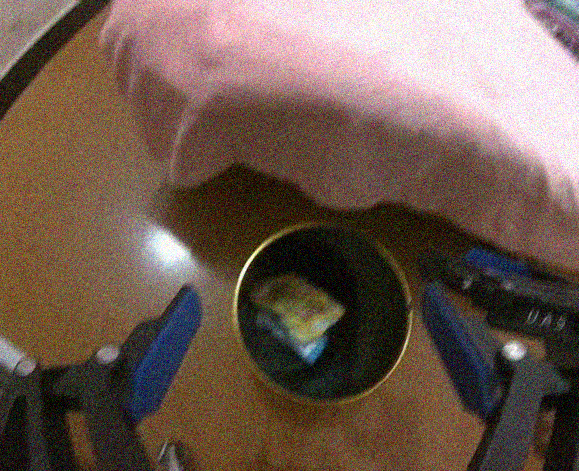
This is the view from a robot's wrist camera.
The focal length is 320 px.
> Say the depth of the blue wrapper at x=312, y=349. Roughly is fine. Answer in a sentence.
In this image, the depth of the blue wrapper at x=312, y=349 is roughly 56 centimetres.
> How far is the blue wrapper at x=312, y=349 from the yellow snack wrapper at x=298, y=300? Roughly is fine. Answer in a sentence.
The Euclidean distance from the blue wrapper at x=312, y=349 to the yellow snack wrapper at x=298, y=300 measures 10 centimetres.
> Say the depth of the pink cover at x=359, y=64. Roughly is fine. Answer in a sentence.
From where the picture was taken, the pink cover at x=359, y=64 is about 30 centimetres away.
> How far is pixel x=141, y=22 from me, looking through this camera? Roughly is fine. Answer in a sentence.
The range from the camera to pixel x=141, y=22 is 29 centimetres.
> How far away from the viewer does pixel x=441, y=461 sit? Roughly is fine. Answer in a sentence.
Relative to the camera, pixel x=441, y=461 sits at a depth of 58 centimetres.
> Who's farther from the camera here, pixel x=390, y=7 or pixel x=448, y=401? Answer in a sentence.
Given pixel x=390, y=7 and pixel x=448, y=401, the farther one from the lens is pixel x=448, y=401.
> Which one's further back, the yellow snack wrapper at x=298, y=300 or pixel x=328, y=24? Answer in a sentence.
Comparing pixel x=328, y=24 and the yellow snack wrapper at x=298, y=300, the more distant object is the yellow snack wrapper at x=298, y=300.
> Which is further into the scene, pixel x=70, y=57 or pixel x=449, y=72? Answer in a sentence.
Of pixel x=70, y=57 and pixel x=449, y=72, the more distant from the viewpoint is pixel x=70, y=57.
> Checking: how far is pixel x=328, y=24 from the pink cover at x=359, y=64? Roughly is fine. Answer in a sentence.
The 3D distance between pixel x=328, y=24 and the pink cover at x=359, y=64 comes to 8 centimetres.
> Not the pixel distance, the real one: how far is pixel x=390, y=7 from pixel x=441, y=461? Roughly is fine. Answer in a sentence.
The vector from pixel x=390, y=7 to pixel x=441, y=461 has a length of 98 centimetres.
